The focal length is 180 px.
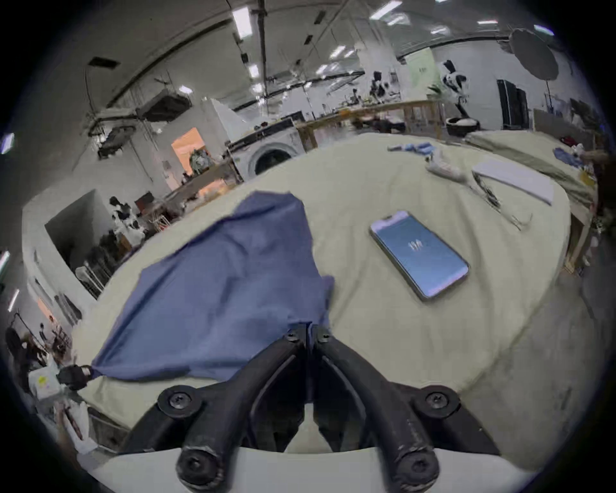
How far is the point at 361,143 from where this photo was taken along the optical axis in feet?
2.528

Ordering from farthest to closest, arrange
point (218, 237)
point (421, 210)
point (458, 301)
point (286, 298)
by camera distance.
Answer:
1. point (218, 237)
2. point (421, 210)
3. point (286, 298)
4. point (458, 301)

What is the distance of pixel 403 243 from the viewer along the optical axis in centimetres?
21.8

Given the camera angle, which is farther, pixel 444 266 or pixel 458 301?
pixel 444 266

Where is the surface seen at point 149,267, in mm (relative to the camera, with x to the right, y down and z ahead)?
(-601, 80, 515)

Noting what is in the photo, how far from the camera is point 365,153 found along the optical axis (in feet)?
1.995

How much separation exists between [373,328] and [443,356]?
0.076m

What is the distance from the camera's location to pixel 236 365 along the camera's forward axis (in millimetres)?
168

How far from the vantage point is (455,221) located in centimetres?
20.9

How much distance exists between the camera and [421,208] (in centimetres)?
26.1

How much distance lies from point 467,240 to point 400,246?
3.80 inches

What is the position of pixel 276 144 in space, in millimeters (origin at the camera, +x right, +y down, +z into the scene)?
(-258, -838, 1342)

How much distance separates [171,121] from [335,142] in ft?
21.880

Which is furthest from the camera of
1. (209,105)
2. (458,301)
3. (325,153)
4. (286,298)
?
(209,105)

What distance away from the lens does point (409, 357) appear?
0.127m

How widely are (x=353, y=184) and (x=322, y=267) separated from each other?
0.261 metres

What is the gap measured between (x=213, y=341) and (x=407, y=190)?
0.414 meters

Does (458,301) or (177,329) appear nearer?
(458,301)

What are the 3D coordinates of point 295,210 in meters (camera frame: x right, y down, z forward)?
(-0.026, -0.072, 0.360)

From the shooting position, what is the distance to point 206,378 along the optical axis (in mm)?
167

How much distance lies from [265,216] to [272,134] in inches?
47.38

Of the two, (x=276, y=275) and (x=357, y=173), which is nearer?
(x=276, y=275)

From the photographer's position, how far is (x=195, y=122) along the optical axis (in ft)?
14.242
